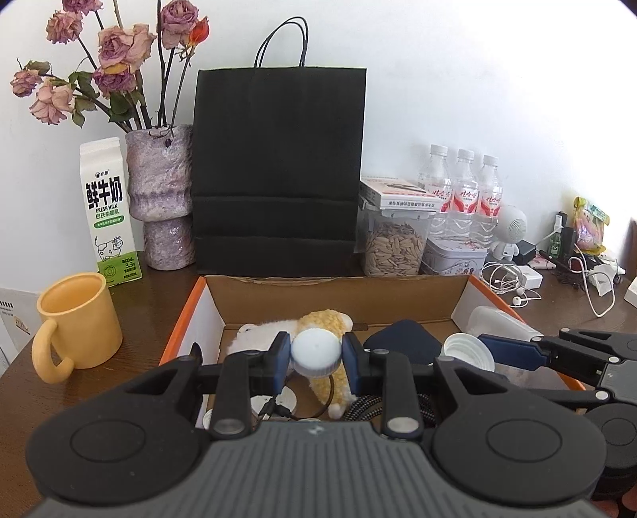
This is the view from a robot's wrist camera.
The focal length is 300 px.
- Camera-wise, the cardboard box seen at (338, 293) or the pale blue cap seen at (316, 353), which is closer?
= pale blue cap
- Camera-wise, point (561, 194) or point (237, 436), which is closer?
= point (237, 436)
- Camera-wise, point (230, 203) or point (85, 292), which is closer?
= point (85, 292)
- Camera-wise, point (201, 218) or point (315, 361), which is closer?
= point (315, 361)
